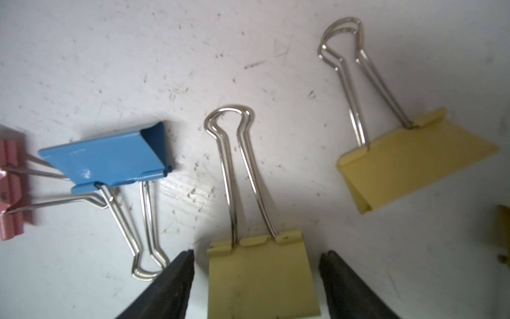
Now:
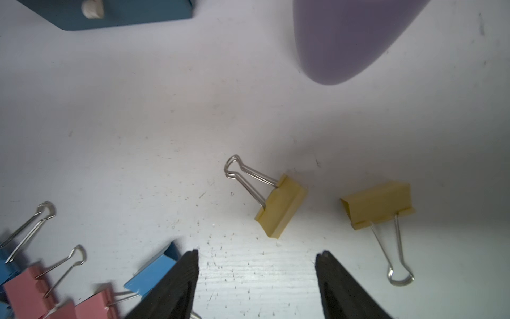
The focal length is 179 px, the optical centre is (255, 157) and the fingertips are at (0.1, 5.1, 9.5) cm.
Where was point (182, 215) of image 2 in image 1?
[197, 83]
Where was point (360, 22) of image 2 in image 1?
out of view
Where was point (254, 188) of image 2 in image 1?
[359, 106]
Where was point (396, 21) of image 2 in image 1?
out of view
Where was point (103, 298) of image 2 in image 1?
[1, 154]
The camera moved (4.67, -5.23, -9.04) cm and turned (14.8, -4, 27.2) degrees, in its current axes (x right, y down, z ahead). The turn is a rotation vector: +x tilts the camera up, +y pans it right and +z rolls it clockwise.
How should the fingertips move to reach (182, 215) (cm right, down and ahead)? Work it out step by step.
Same point in image 1: (197, 83)
Lens distortion: small, but non-square pixels can throw off triangulation
Depth ≈ 18.9 cm
Right of the camera ≈ -7.7 cm
Down from the camera ≈ 5.6 cm
Offset = (right, down, depth) - fingertips = (-7.7, 5.6, 18.9) - (0.1, 5.1, 9.5) = (-7.8, 0.5, 9.4) cm
Between the fingers? no
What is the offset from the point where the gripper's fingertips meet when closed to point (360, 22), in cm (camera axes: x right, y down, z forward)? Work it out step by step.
Same point in image 1: out of view, so can't triangulate
Depth ≈ 9.7 cm
Right of the camera ≈ 5.7 cm
Down from the camera ≈ -6.9 cm
Offset = (right, down, depth) - fingertips = (5.7, -6.9, 9.7) - (0.1, 5.1, 9.5) = (5.6, -12.0, 0.2) cm
Between the fingers? no
